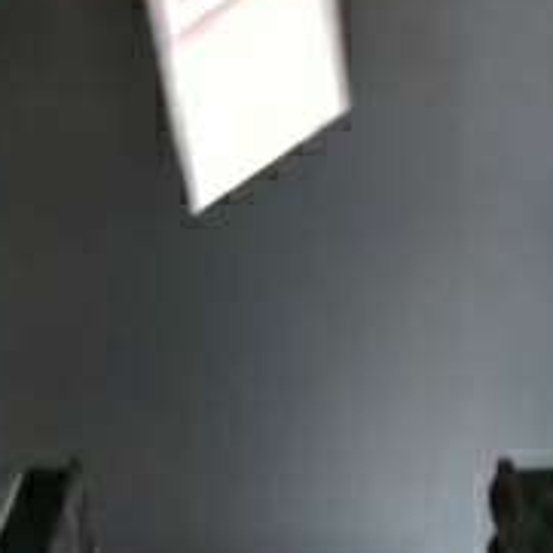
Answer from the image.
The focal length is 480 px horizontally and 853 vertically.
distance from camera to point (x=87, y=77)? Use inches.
4.6 in.
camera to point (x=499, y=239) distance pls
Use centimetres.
13.4 cm.
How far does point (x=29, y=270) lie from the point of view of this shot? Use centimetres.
12.2 cm.
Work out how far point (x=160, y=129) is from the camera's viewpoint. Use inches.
4.7 in.
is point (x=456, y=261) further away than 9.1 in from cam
No.
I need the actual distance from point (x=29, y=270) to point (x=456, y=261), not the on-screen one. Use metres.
0.113 m.
